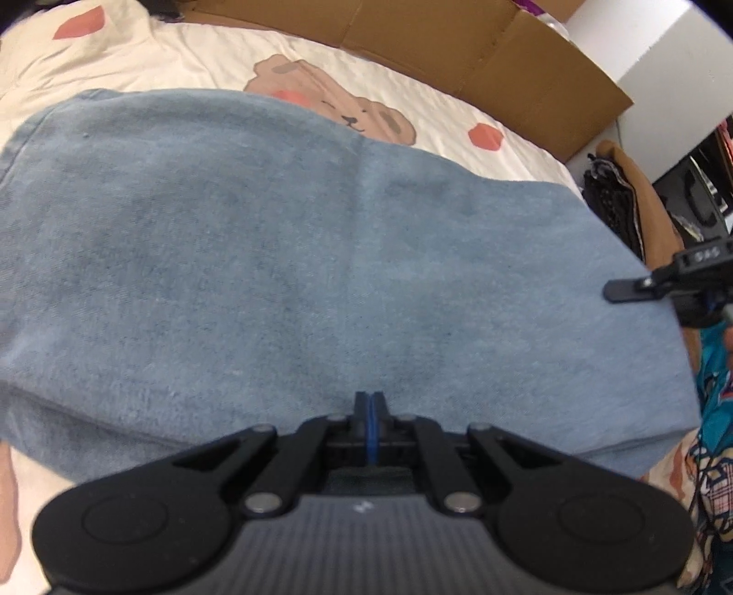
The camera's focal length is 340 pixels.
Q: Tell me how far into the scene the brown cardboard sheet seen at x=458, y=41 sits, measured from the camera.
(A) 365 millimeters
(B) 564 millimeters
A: A
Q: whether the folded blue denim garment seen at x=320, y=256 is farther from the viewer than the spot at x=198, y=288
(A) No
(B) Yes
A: B
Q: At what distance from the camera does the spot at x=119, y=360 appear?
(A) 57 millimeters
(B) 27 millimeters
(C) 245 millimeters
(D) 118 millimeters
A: D
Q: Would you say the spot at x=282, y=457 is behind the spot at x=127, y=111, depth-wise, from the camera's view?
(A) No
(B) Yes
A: A
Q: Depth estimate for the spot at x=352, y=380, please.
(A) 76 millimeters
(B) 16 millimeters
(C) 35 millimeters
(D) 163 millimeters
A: D
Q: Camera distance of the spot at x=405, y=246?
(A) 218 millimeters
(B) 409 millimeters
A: A
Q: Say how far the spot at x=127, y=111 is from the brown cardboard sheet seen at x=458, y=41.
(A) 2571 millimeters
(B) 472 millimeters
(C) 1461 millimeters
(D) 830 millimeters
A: B
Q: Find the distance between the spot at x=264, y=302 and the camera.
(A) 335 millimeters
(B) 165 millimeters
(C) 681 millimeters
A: B
